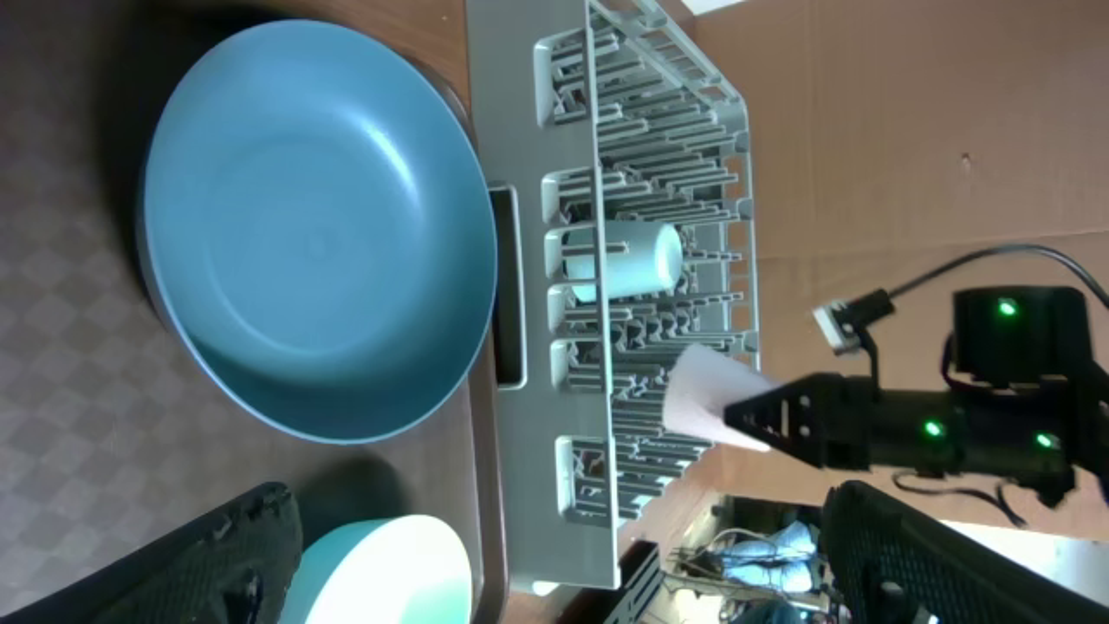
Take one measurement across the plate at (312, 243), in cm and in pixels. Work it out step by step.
Physical span: about 19.6 cm
Opposite edges: (190, 70), (451, 394)
Apparent span = sqrt((451 - 190)^2 + (394 - 70)^2) = 416 px
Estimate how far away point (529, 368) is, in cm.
41.8
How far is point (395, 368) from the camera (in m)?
0.33
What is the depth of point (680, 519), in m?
0.80
